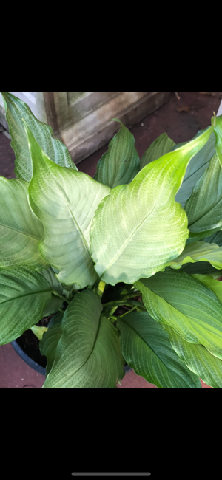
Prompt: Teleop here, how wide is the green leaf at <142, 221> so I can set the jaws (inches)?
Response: Probably around 4.9 in.

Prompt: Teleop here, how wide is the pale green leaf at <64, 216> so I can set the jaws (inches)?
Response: Probably around 3.9 in.

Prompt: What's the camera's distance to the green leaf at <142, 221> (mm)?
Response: Its depth is about 630 mm.

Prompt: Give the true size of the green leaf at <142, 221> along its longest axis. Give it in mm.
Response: I'd say 247 mm.

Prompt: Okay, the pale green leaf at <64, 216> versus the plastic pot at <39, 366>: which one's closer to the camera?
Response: Pretty sure it's the pale green leaf.

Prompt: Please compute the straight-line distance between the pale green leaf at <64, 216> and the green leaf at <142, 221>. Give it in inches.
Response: About 4.2 in, straight-line.

